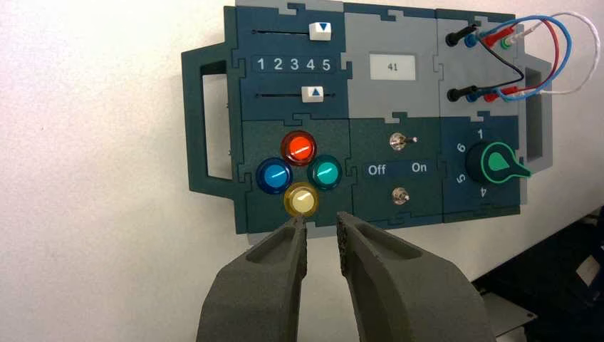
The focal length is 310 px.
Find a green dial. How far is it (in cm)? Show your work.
Position in the image: (493, 167)
Opposite edges: (466, 162), (519, 162)
Size in pixels = 519 - 466 = 53 px
True size ~ 5.3 cm
Depth = focal length * true size / size in pixels = 310 * 5.3 / 53 = 31.0 cm
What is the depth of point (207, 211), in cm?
35.3
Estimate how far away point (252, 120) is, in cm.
27.5
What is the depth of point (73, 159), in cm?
32.0
